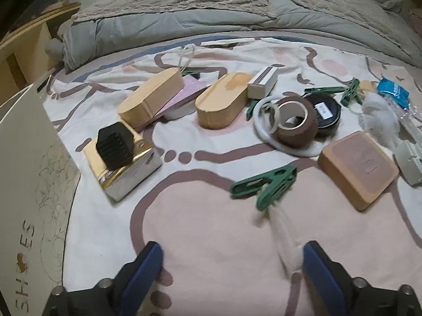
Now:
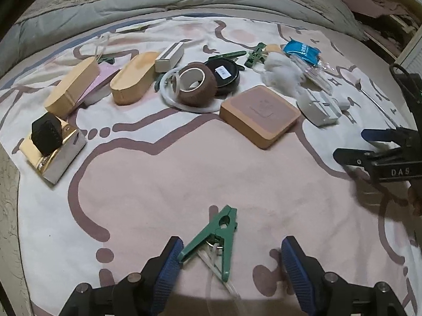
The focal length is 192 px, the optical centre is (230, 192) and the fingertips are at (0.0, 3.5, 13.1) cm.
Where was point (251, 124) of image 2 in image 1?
[352, 180]
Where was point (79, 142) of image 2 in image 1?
[153, 163]
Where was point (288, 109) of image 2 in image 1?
[387, 164]
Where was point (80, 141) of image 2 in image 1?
[154, 161]
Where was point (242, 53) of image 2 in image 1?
[340, 89]
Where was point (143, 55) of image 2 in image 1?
[233, 75]
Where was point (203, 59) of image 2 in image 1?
[298, 90]
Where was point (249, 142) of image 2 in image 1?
[346, 201]
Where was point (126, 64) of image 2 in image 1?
[215, 82]
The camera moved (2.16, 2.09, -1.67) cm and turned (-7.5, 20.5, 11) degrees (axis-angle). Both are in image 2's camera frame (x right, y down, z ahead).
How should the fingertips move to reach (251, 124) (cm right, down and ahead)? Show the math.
Same point in image 1: (352, 180)
Lens distortion: large, but it mostly cancels out here
With the camera's turn undone = (352, 180) rotated by (7.5, -20.5, -11) degrees = (266, 143)
Shift in y = 143 - 124 = 19 px
Pixels from centre = 143 - 192 = -49 px
Depth = (focal length · move down - pixels from centre · move ahead) / shift = (192 · 2.09 - (-49) · (-1.67)) / 19 = (401.28 - 81.83) / 19 = 319.45 / 19 = 16.8 cm
Right of the camera ≈ 1.9 cm
Down from the camera ≈ -6.2 cm
From the fingertips = (right, down, depth) - fingertips = (1.9, -6.2, 16.8) - (0.0, 3.5, 13.1) = (1.9, -9.7, 3.7) cm
Between the fingers? no
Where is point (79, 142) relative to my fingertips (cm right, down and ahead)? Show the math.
Same point in image 1: (153, 163)
Lens distortion: too large to triangulate
Depth ≈ 12.9 cm
Right of the camera ≈ -13.7 cm
Down from the camera ≈ -4.5 cm
From the fingertips = (right, down, depth) - fingertips = (-13.7, -4.5, 12.9) - (0.0, 3.5, 13.1) = (-13.7, -8.0, -0.2) cm
Between the fingers? no
